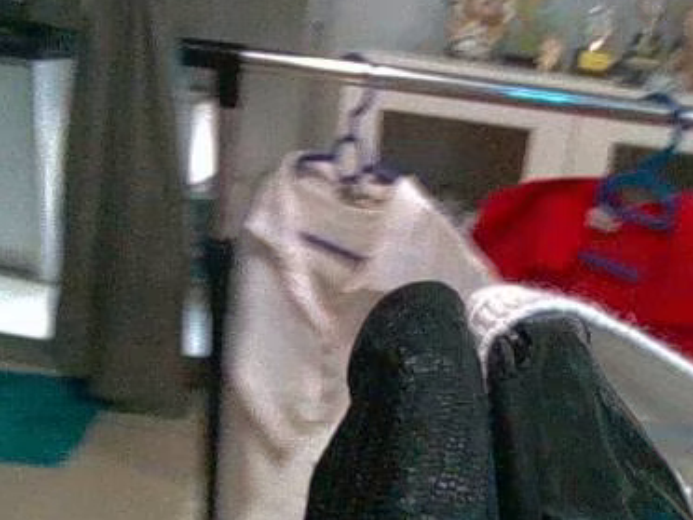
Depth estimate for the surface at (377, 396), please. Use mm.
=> 71 millimeters
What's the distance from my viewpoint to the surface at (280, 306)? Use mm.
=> 734 millimeters
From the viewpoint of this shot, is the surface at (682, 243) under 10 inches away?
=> No
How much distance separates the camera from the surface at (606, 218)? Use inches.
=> 26.3 inches
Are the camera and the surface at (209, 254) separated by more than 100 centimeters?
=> No
